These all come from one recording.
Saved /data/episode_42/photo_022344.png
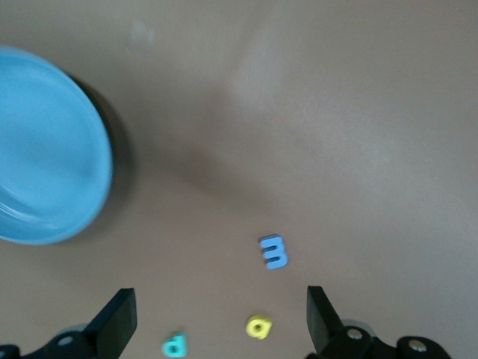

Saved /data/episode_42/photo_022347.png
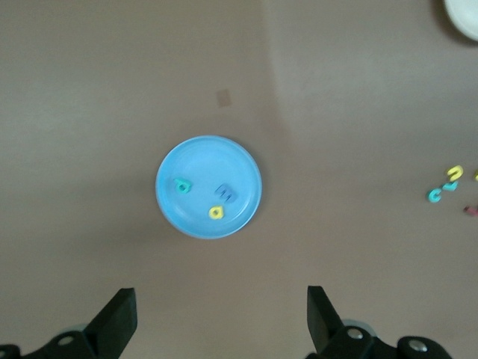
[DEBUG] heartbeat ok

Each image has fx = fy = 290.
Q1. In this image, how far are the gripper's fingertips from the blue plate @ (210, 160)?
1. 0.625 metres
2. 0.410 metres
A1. 2

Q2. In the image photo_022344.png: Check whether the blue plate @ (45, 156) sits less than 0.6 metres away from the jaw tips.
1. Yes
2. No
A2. 1

